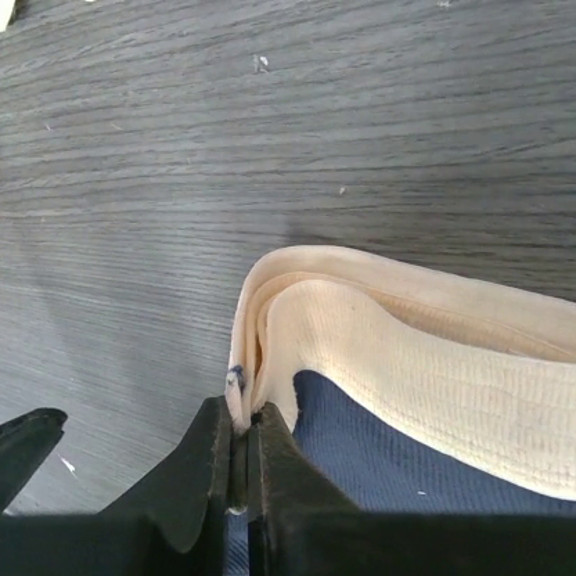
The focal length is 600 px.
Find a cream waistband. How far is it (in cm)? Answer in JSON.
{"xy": [500, 370], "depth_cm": 12.7}
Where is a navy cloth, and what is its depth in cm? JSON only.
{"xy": [389, 471], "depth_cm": 16.4}
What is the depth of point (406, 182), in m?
0.134
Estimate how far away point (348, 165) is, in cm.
14.1
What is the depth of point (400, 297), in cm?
14.0
